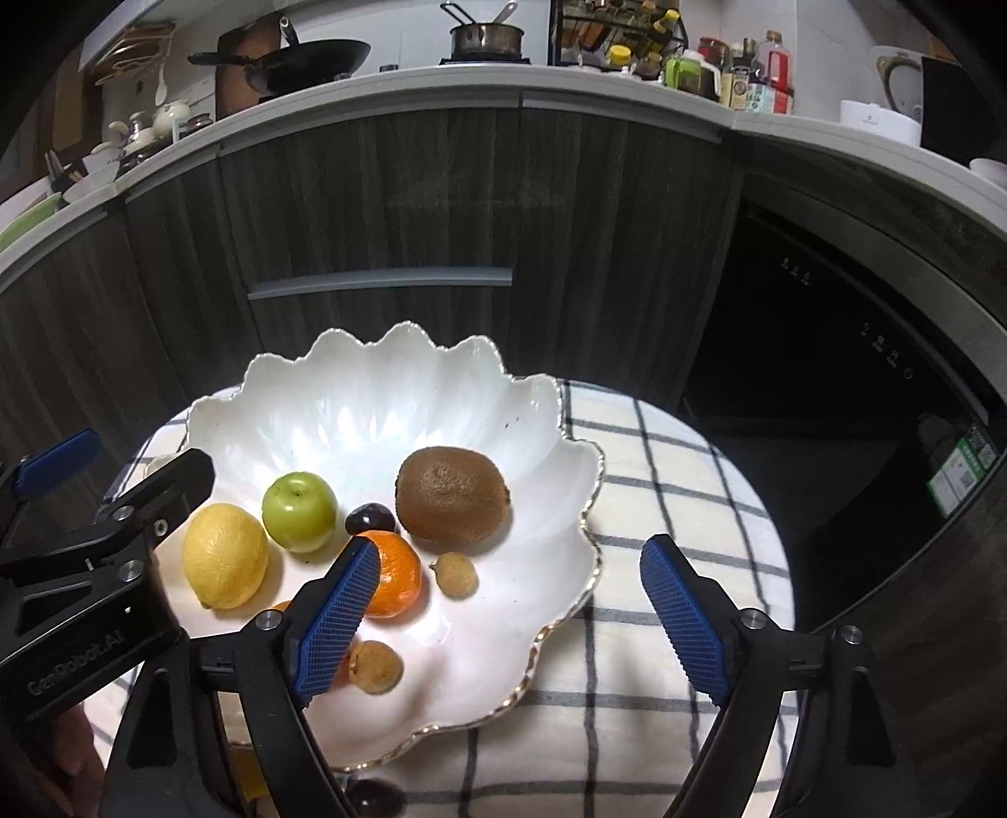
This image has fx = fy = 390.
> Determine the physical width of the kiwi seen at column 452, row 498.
0.06 m
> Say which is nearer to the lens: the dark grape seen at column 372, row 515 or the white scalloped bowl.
the dark grape
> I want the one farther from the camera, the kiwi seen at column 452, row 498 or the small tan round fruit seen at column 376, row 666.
the kiwi
